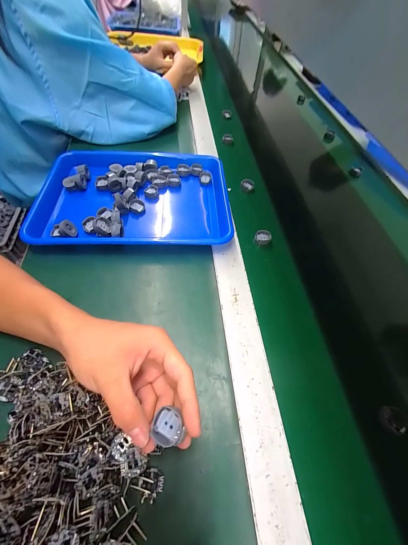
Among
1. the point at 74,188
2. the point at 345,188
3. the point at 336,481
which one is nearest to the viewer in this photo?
the point at 74,188

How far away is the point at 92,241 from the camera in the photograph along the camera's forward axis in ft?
1.158

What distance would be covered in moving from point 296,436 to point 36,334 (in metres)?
0.755

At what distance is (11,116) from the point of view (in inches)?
19.55

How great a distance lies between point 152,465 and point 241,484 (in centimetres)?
9.1

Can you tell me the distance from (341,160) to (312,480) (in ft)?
3.960

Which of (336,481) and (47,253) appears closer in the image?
(47,253)

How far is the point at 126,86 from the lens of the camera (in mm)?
493

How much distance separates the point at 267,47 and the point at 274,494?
1.621 metres

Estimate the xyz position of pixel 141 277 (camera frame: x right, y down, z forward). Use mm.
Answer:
(-97, 8, 360)

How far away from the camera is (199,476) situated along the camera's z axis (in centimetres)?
23.2

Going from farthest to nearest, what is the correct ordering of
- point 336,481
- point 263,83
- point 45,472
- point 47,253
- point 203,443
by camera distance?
point 263,83, point 336,481, point 47,253, point 203,443, point 45,472

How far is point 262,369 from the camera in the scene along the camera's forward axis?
0.952 ft

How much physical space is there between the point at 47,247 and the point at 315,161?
4.088 feet

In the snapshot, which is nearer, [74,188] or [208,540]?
[208,540]

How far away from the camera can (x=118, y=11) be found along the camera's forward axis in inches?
52.89

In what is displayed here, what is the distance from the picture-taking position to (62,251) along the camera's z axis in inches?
14.57

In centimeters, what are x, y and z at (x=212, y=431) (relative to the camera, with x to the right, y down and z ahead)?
(0.9, 17.4, 25.3)

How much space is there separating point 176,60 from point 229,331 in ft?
2.481

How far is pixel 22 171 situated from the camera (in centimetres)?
60.2

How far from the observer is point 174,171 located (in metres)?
0.484

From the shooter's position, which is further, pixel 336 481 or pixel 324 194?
pixel 324 194

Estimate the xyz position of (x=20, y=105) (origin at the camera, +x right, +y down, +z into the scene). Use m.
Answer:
(-0.386, -0.351, 0.485)
